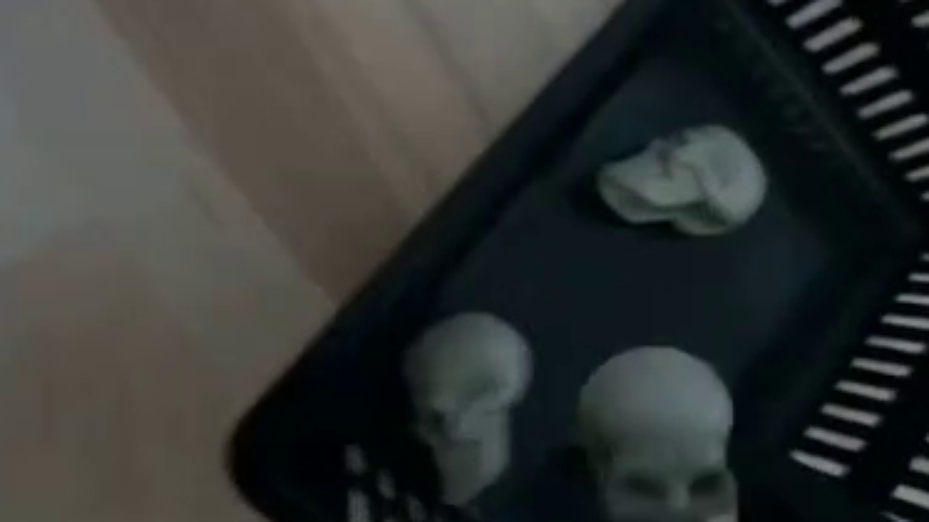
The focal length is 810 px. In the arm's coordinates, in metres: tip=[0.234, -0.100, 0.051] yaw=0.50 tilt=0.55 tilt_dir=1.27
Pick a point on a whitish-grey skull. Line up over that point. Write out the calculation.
Whitish-grey skull: pixel (465, 364)
Spot straight below the gripper: (662, 475)
Offset right in the picture ~ -0.013 m
Offset up in the picture ~ 0.014 m
Picture right, in the arm's axes = (cos(yaw), sin(yaw)) = (cos(0.50), sin(0.50)) = (0.878, 0.479)
Picture up, in the arm's axes = (-sin(yaw), cos(yaw)) = (-0.479, 0.878)
Move = offset right * picture right + offset up * picture up = -0.013 * (0.878, 0.479) + 0.014 * (-0.479, 0.878) = (-0.018, 0.006) m
New position = tip + move = (0.234, -0.100) + (-0.018, 0.006) = (0.216, -0.094) m
Length of the move = sqrt((-0.018)**2 + 0.006**2) = 0.019 m
Lined up before the move (within 0.02 m)? 0.019 < 0.02, so yes
